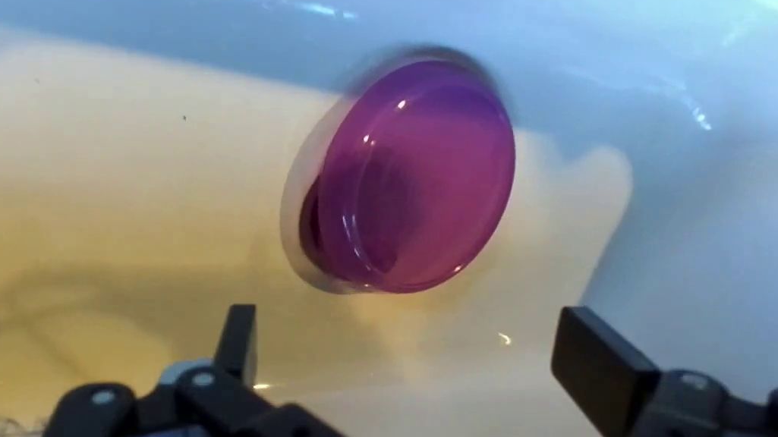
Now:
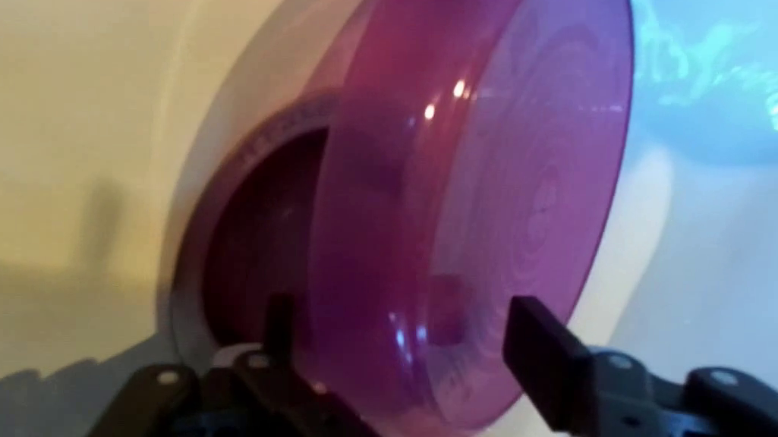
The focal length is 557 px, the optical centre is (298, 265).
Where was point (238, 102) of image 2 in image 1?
[312, 165]
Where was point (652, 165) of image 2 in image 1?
[601, 158]
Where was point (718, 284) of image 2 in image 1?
[677, 235]
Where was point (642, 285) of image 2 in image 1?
[615, 234]
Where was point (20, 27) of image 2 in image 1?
[247, 158]
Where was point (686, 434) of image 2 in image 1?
on the gripper
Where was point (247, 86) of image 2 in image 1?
[315, 160]
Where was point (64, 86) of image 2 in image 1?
[258, 170]
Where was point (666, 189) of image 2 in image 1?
[623, 171]
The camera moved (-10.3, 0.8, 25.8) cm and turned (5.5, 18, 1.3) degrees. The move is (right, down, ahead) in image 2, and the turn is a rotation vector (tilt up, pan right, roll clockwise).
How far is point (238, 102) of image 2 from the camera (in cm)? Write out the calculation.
Same point in image 1: (312, 165)
Lens distortion: small
Corrected for the turn = (312, 165) rotated by (-5.5, -18, -1.3) degrees = (131, 218)
Shift in y = 218 - 102 = 116 px
Pixels from centre = 218 - 265 = -47 px
Depth = (focal length * move down - pixels from centre * move ahead) / shift = (557 * 0.8 - (-47) * 25.8) / 116 = (445.6 - (-1212.6)) / 116 = 1658.2 / 116 = 14.3 cm
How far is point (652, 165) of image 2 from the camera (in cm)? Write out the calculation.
Same point in image 1: (601, 158)
Lens distortion: small
Corrected for the turn = (601, 158) rotated by (-5.5, -18, -1.3) degrees = (398, 217)
Shift in x = 398 - 652 = -254 px
Pixels from centre = 398 - 298 = 100 px
Depth = (focal length * move right - pixels from centre * move ahead) / shift = (557 * (-10.3) - 100 * 25.8) / (-254) = (-5737.1 - 2580) / (-254) = -8317.1 / (-254) = 32.7 cm
